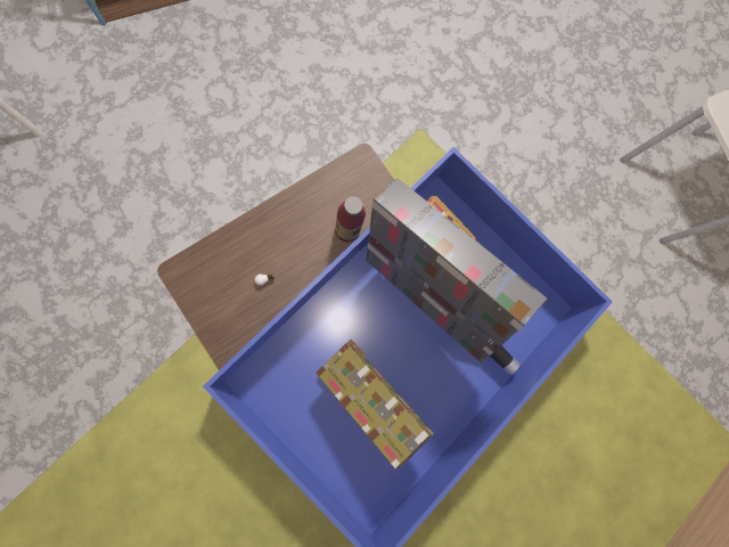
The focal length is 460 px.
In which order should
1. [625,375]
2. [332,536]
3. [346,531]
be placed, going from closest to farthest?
[346,531], [332,536], [625,375]

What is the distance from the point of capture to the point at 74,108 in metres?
1.772

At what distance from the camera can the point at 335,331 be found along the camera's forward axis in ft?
2.893

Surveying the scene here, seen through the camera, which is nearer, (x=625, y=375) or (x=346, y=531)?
(x=346, y=531)

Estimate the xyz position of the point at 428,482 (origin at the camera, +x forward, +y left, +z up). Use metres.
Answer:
(0.810, -0.114, -0.369)

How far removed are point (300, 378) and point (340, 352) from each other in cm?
13.3

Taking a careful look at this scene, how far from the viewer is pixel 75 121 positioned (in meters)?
1.764

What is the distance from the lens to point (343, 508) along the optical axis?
0.812 meters

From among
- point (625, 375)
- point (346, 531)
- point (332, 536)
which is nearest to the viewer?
point (346, 531)

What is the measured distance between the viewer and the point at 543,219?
6.210 ft

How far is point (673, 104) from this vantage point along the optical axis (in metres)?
2.046

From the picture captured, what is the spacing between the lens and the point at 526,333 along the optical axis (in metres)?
0.919

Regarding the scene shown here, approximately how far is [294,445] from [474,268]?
480 mm

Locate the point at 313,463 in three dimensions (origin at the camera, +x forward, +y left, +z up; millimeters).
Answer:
(839, 93, -346)

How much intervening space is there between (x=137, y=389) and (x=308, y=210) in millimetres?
457

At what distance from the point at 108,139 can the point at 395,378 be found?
60.84 inches

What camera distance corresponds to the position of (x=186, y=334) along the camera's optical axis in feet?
5.503

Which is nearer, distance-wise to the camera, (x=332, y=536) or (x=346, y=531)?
(x=346, y=531)

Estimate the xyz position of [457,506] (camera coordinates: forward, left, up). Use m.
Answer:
(0.855, -0.173, -0.434)

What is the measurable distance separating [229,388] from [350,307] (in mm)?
267

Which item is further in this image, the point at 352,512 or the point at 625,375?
the point at 625,375

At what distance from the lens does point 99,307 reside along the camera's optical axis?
65.46 inches

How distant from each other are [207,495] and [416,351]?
0.456 m
